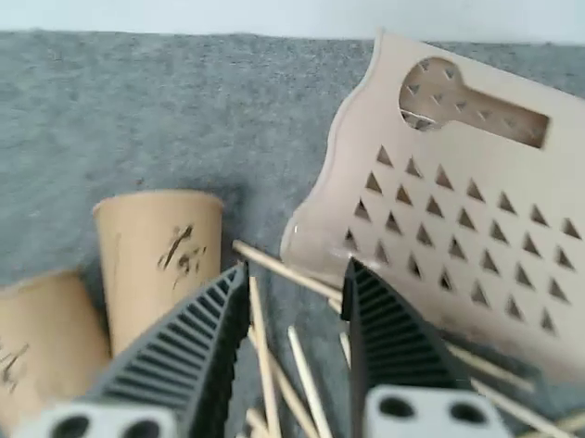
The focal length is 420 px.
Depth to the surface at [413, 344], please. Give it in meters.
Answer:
0.094 meters
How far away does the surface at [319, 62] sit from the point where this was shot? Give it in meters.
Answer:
0.301 meters
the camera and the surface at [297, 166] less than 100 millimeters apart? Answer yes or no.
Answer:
no
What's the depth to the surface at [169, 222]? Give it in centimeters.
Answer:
21.5 centimeters
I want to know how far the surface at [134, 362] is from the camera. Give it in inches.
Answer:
3.5 inches
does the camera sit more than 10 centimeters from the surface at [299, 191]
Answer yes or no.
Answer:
yes
